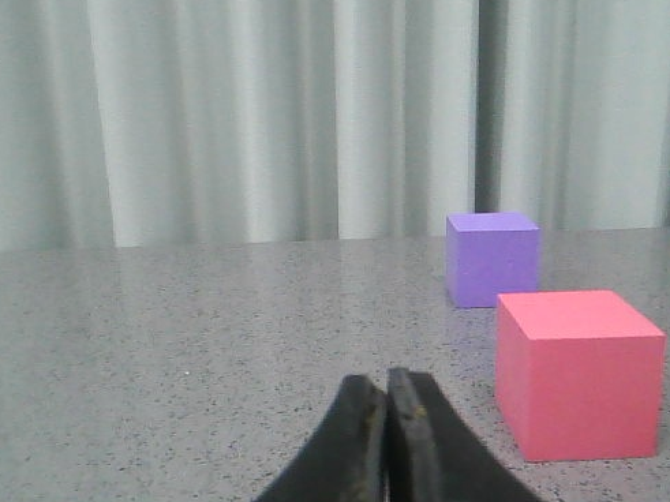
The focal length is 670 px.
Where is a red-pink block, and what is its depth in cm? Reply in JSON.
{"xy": [579, 353], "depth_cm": 29.3}
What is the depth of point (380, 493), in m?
0.092
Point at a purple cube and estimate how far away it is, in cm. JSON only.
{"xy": [494, 248], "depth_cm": 49.4}
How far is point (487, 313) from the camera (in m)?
0.496
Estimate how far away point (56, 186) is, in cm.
71.6
